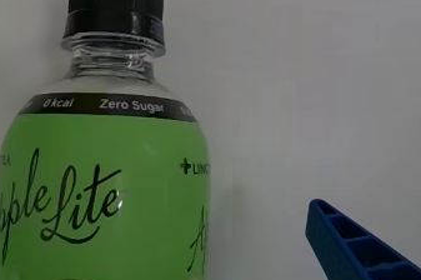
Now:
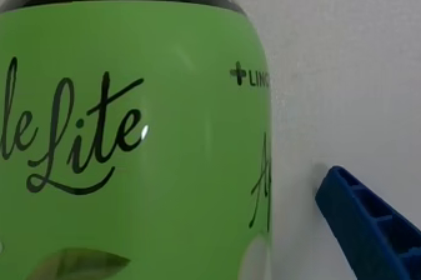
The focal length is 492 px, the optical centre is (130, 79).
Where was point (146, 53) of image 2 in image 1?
[124, 152]
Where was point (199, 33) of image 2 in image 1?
[159, 138]
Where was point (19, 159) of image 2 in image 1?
[36, 217]
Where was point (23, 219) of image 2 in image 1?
[36, 258]
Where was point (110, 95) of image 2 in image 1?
[99, 179]
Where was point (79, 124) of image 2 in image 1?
[78, 197]
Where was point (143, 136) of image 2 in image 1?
[119, 207]
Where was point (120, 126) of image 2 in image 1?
[104, 200]
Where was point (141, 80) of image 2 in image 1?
[120, 170]
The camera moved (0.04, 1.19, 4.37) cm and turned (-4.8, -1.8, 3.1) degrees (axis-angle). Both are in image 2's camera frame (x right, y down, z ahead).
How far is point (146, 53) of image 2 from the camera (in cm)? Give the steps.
Match in image 1: (124, 152)
Lens distortion: small
With the camera's turn undone = (124, 152) rotated by (4.8, 1.8, -3.1) degrees = (142, 110)
Parallax in y = 110 - 53 = 57 px
Pixels from centre = 110 - 79 = 31 px
Depth = (focal length · move down - pixels from centre · move ahead) / parallax = (492 · 1.19 - 31 · 4.37) / 57 = (585.48 - 135.47) / 57 = 450.01 / 57 = 7.9 cm
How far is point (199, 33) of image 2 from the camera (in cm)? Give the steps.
Match in image 1: (159, 138)
Lens distortion: small
With the camera's turn undone = (159, 138) rotated by (4.8, 1.8, -3.1) degrees = (176, 95)
Parallax in y = 95 - 33 = 62 px
Pixels from centre = 95 - 79 = 16 px
Depth = (focal length · move down - pixels from centre · move ahead) / parallax = (492 · 1.19 - 16 · 4.37) / 62 = (585.48 - 69.92) / 62 = 515.56 / 62 = 8.3 cm
